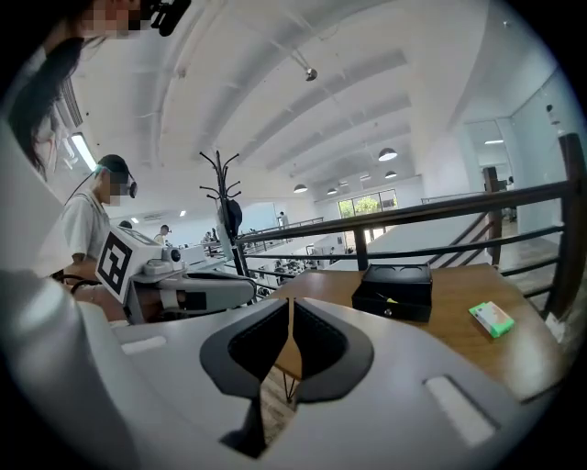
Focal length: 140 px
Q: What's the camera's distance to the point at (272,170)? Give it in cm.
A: ~511.0 centimeters.
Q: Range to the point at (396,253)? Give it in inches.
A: ~25.6 inches.
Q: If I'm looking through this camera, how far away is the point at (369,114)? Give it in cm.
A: ~272.2 centimeters.
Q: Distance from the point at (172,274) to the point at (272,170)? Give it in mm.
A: ~5587 millimeters.
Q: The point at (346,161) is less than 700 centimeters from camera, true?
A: Yes.
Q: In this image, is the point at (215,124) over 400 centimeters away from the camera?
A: No.
